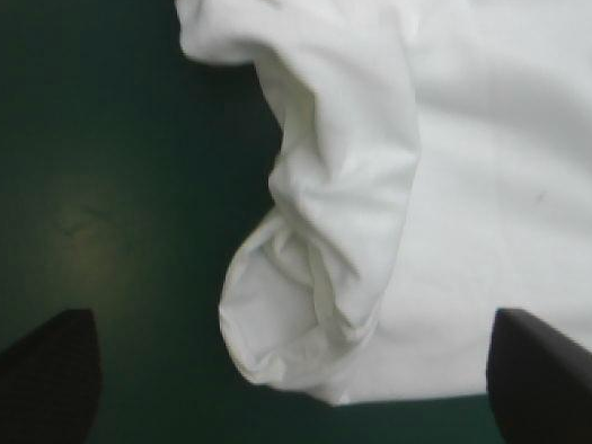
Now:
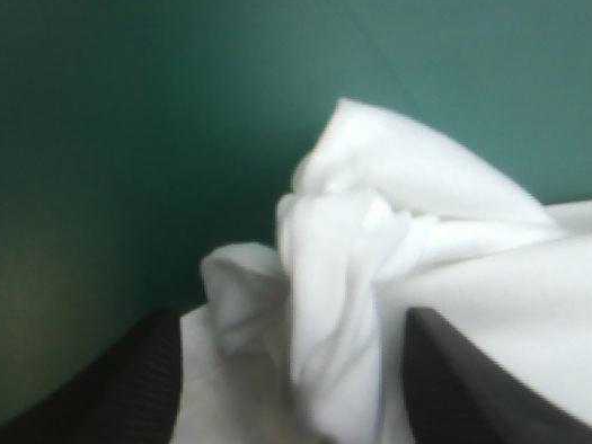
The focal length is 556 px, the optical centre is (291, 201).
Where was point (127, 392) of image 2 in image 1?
on the gripper
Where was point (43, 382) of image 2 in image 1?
out of view
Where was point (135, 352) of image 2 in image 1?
on the gripper
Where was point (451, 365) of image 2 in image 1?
on the gripper
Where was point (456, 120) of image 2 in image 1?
out of view
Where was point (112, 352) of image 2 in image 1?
on the gripper
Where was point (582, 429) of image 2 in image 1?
on the gripper
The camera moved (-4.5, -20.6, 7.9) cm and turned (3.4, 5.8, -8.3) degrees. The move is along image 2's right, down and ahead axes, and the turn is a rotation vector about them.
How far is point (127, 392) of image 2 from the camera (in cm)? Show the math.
Match in image 1: it moves with the camera, so can't triangulate
Depth by eye ≈ 8.6 cm
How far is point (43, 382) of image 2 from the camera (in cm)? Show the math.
Match in image 1: out of view, so can't triangulate
Depth by eye ≈ 16.1 cm
